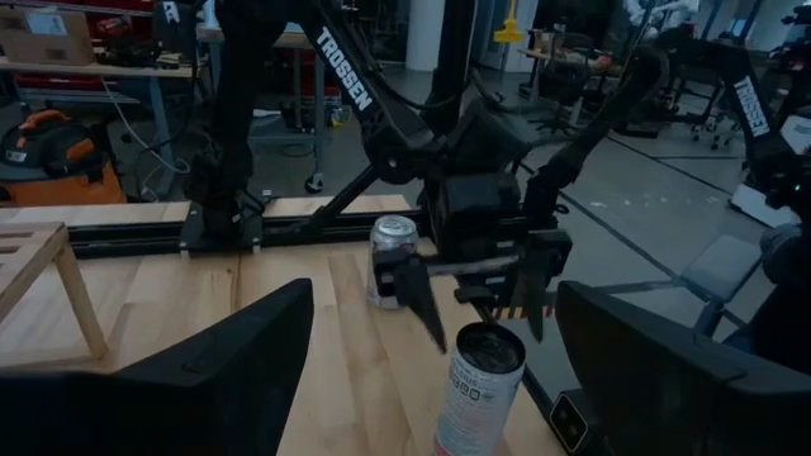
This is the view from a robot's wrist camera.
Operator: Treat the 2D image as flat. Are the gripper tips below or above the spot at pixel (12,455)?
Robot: Above
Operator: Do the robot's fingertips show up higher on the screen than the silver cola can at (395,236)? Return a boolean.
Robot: False
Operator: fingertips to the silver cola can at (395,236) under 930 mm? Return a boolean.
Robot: True
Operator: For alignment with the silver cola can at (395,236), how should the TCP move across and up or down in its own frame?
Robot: Left: 27 mm / down: 129 mm
